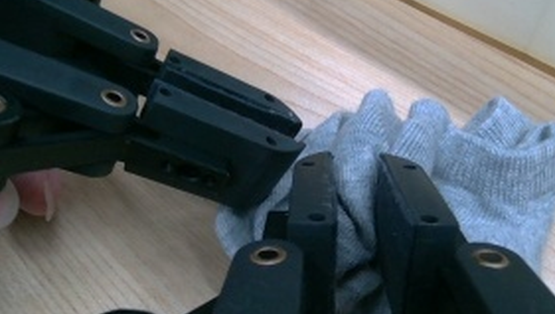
Which is the more distant of point x=374, y=263 and point x=488, y=74?
Point x=488, y=74
Please tell me the depth of the sock at x=482, y=170 as seen from the camera.
Roughly 9.7 centimeters
Does point x=158, y=253 lie farther from the camera than point x=360, y=178?
Yes
What depth would a depth sensor at the camera report for point x=419, y=253?
Roughly 6.8 centimeters
